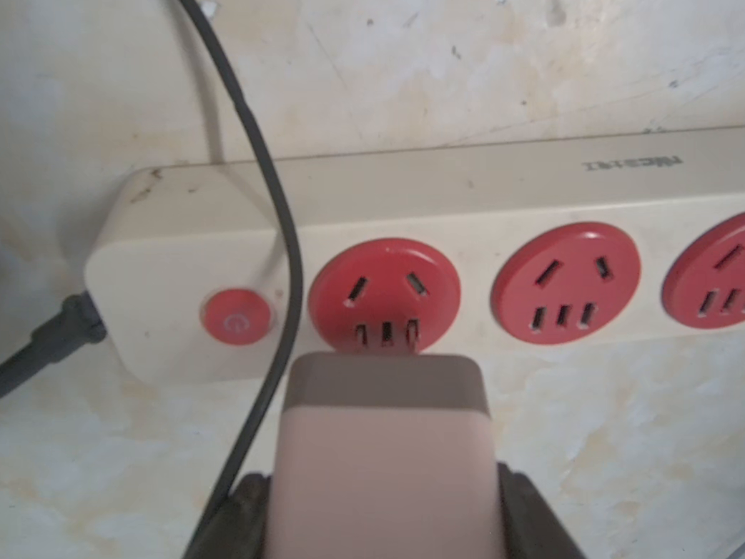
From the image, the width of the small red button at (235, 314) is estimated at 1.7 cm.
